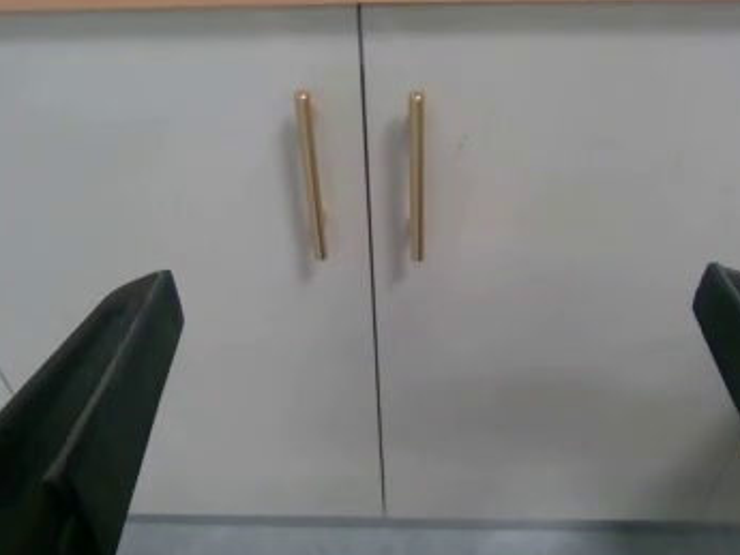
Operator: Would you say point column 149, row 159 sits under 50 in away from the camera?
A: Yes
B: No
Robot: A
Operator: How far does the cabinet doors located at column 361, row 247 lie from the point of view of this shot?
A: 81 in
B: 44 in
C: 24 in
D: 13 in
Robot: C
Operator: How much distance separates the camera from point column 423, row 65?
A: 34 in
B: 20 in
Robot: B
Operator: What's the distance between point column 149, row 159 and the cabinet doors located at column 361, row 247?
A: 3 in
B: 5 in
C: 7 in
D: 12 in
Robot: C
